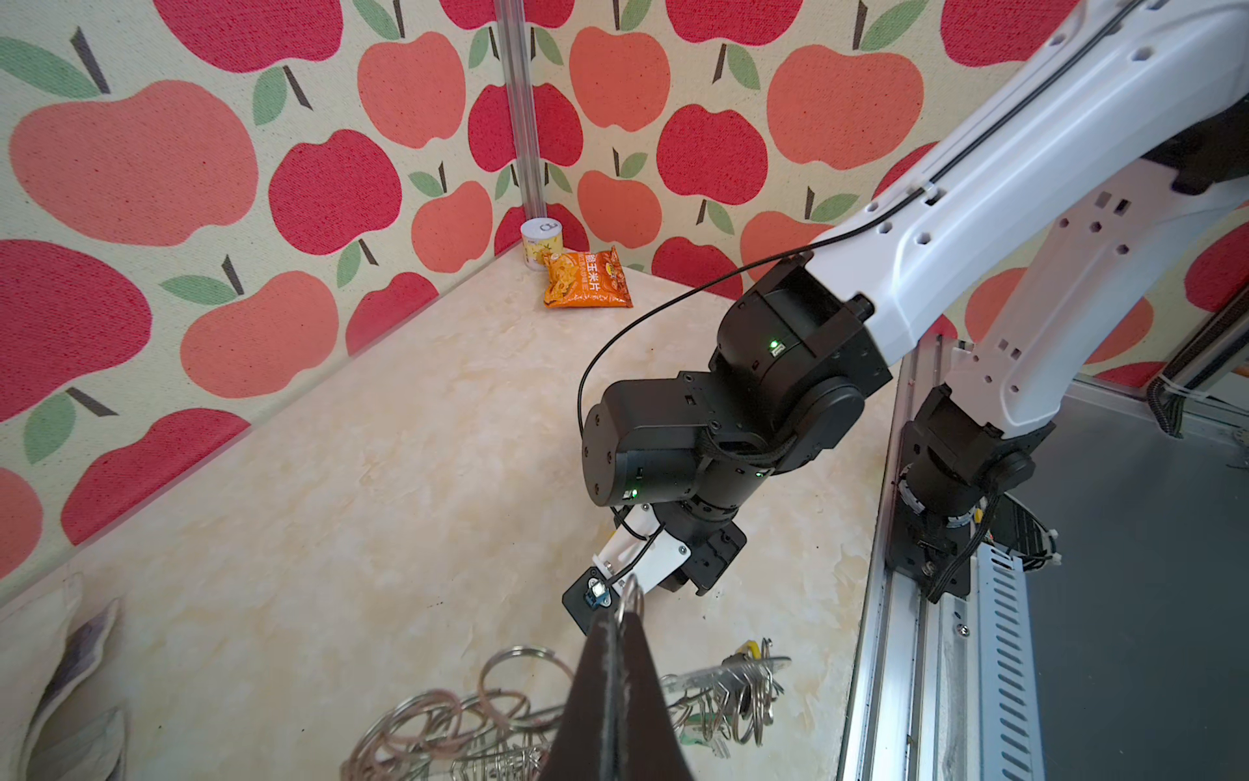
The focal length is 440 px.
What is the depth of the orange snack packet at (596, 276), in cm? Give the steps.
Real size ≈ 12.6 cm
Edge pixels: (550, 278), (624, 276)
Size in the image = √((624 - 550)² + (278 - 276)²) = 74 px
Distance from the camera = focal length × real size / size in the image = 440 × 12.6 / 74 = 74.9 cm
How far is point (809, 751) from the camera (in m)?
0.335
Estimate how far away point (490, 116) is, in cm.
78.4
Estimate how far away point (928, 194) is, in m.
0.215
